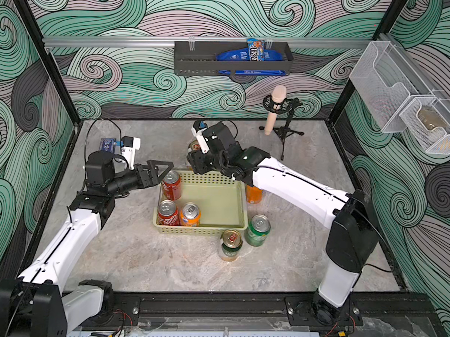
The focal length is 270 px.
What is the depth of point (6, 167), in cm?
81.5
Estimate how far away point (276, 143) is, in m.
1.155
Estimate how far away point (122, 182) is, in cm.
68.5
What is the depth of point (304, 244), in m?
0.870
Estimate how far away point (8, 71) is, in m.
0.830
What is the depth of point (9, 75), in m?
0.832
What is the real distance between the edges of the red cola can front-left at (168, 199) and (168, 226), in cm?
8.2
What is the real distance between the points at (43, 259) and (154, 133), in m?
0.783
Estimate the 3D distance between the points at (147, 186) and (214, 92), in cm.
61.8
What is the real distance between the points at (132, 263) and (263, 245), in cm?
41.9
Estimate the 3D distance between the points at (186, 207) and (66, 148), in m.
0.670
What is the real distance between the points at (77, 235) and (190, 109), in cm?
80.7
